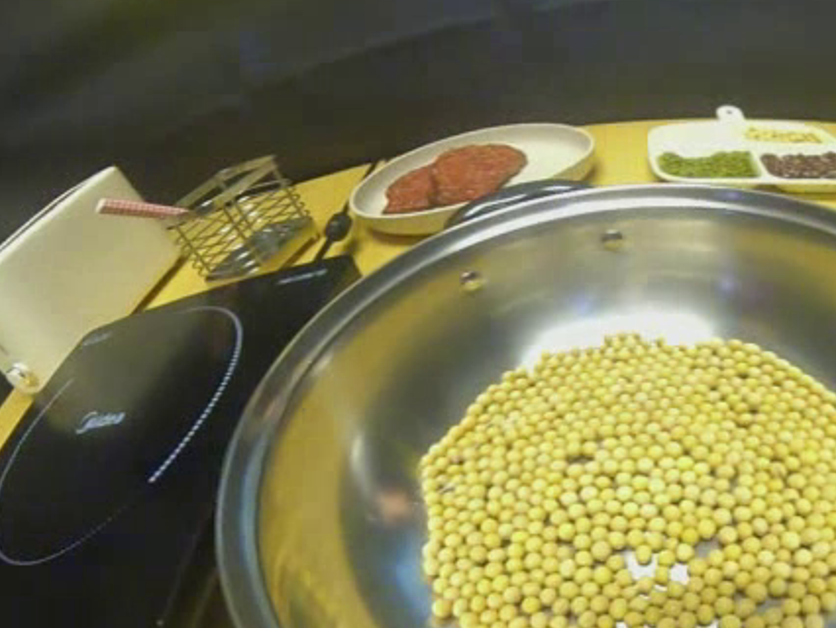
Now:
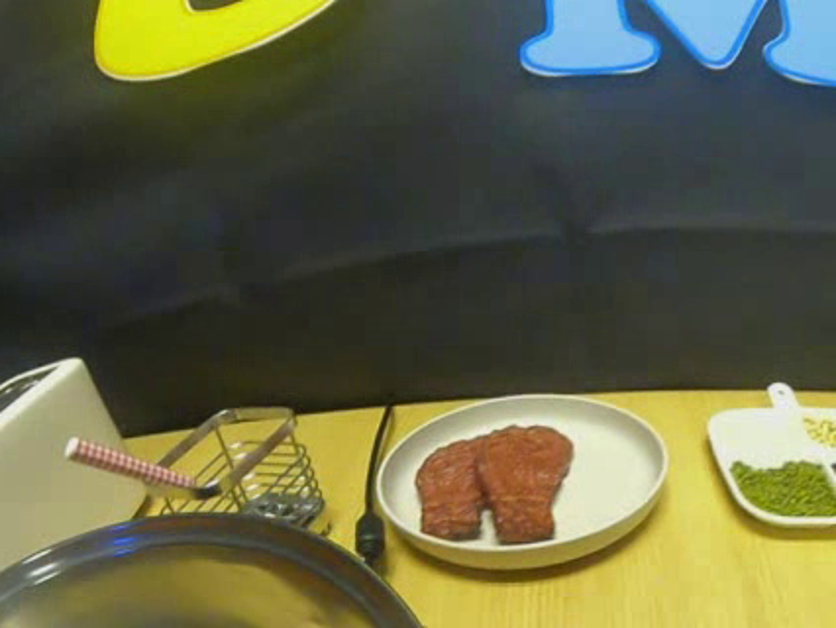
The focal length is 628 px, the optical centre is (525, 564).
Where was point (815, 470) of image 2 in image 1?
[742, 155]
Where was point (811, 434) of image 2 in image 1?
[750, 136]
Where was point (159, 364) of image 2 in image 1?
[188, 169]
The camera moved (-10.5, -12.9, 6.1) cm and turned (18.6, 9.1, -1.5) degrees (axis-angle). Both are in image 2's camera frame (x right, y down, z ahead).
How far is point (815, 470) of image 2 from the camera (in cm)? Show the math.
In image 1: (742, 155)
Lens distortion: too large to triangulate
Estimated depth ~ 42.0 cm
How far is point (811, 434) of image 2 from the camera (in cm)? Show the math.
In image 1: (750, 136)
Lens distortion: too large to triangulate
Estimated depth ~ 45.4 cm
